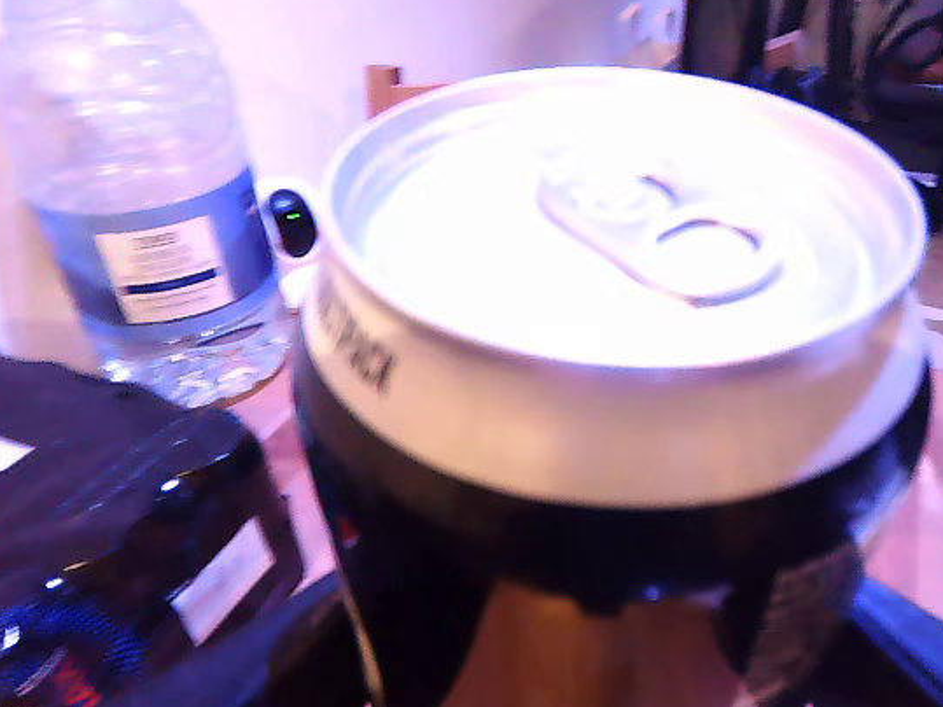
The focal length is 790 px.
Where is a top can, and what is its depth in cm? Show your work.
Position in the image: (604, 216)
Edge pixels: (328, 217), (922, 217)
Apparent size = 922 - 328 = 594 px
Physical size: about 5.0 cm
Distance from the camera = focal length * physical size / apparent size = 790 * 5.0 / 594 = 6.6 cm
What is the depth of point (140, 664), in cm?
38.5
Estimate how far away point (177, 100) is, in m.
0.527
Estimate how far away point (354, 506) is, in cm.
6.7
